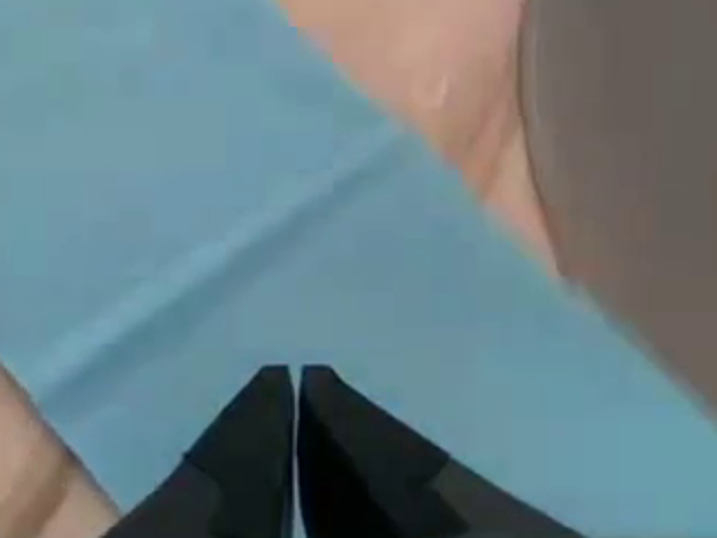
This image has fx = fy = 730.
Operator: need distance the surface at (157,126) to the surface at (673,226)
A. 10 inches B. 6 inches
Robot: B. 6 inches
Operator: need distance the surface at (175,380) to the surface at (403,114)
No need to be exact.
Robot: 4 inches
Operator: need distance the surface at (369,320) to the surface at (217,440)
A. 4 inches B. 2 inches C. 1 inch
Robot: A. 4 inches
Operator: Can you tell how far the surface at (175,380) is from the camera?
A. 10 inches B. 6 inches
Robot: B. 6 inches
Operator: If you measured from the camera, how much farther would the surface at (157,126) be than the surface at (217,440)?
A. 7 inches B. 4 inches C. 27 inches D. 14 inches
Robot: B. 4 inches
